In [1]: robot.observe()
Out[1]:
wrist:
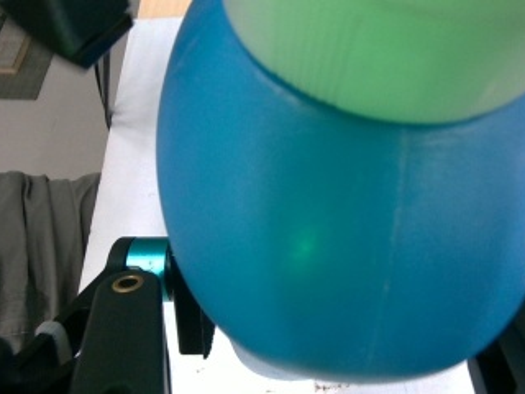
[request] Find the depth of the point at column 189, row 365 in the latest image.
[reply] Roughly 317 mm
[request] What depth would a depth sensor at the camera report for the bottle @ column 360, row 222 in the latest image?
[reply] Roughly 46 mm
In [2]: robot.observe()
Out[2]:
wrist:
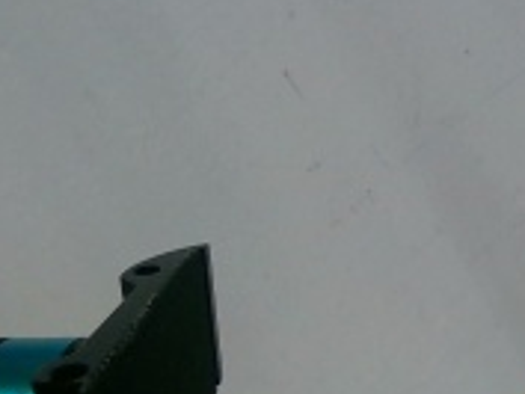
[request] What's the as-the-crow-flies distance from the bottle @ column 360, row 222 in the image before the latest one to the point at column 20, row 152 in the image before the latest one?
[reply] Roughly 1439 mm
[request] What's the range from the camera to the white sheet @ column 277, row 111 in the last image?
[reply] Roughly 309 mm
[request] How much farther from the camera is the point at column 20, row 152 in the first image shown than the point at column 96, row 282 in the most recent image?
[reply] 884 mm
